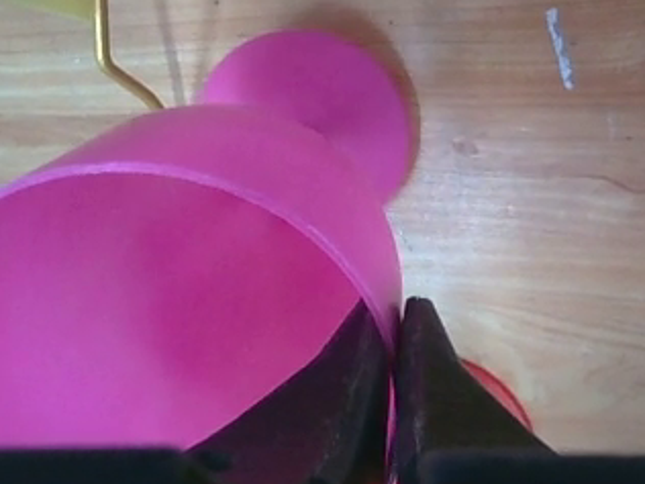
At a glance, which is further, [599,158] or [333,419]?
[599,158]

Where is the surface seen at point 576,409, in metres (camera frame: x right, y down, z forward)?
(0.094, 0.062, 0.287)

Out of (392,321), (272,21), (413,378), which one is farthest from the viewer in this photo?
(272,21)

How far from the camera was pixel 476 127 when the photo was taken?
0.267m

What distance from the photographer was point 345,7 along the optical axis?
0.275m

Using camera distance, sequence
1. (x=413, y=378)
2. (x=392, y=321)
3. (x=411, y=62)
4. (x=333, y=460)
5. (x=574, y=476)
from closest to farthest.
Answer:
1. (x=574, y=476)
2. (x=333, y=460)
3. (x=413, y=378)
4. (x=392, y=321)
5. (x=411, y=62)

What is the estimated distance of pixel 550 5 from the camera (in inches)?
9.46

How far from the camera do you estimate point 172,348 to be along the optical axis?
18.2 centimetres

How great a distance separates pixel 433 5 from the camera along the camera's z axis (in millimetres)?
259

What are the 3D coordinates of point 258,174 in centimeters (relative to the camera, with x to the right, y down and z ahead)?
(-0.9, -1.0, 12.3)

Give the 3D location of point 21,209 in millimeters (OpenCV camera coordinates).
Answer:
(-52, -6, 147)

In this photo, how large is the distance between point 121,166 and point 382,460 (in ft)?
0.184

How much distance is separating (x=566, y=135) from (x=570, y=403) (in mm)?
102

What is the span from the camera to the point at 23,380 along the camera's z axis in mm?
158

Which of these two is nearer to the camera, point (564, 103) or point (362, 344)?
point (362, 344)

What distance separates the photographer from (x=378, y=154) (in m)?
0.279

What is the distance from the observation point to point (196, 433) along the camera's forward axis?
0.177 metres

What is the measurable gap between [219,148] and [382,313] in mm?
36

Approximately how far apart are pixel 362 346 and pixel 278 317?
7.5 centimetres

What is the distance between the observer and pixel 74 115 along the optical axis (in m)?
0.354

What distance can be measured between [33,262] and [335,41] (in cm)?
15.4

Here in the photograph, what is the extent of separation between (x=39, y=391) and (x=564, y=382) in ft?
0.626

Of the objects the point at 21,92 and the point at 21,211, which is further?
the point at 21,92
